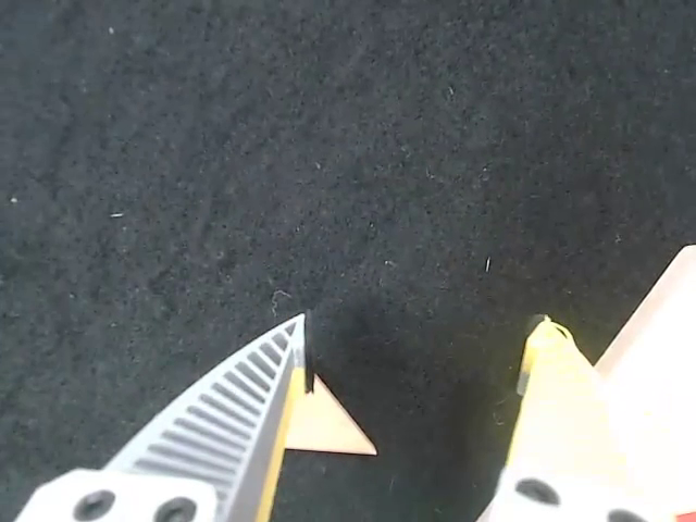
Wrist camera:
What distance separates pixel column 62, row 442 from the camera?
approximately 14.4 cm
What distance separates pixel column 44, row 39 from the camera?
approximately 14.0 cm
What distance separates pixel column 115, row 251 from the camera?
approximately 14.4 cm
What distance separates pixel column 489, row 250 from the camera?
approximately 15.7 cm
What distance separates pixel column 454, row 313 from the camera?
approximately 15.6 cm
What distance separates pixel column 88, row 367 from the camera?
approximately 14.4 cm
